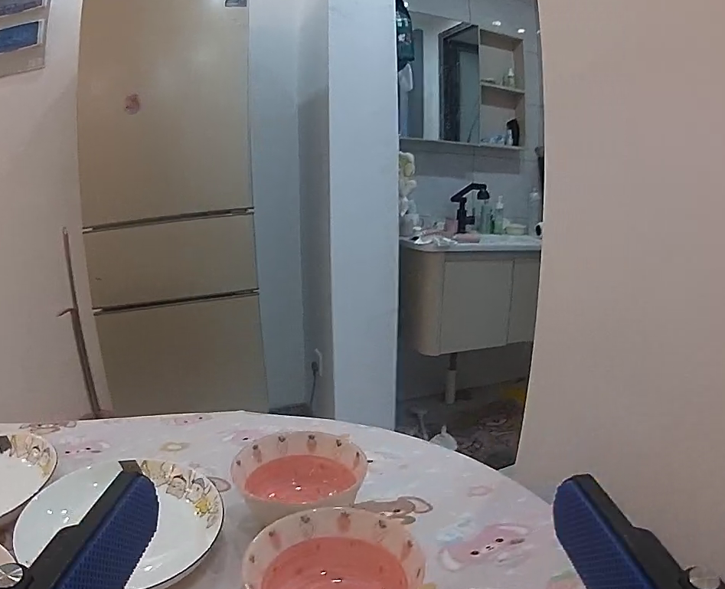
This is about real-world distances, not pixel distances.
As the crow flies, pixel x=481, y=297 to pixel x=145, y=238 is 4ft.
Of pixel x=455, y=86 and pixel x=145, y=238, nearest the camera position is pixel x=145, y=238.
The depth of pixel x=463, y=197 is 7ft.
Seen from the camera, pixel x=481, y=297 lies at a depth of 6ft.
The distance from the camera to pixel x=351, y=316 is 5ft.
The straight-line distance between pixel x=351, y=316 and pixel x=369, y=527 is 4ft.
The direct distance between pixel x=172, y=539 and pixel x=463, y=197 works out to 6ft.
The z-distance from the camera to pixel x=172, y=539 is 1ft.
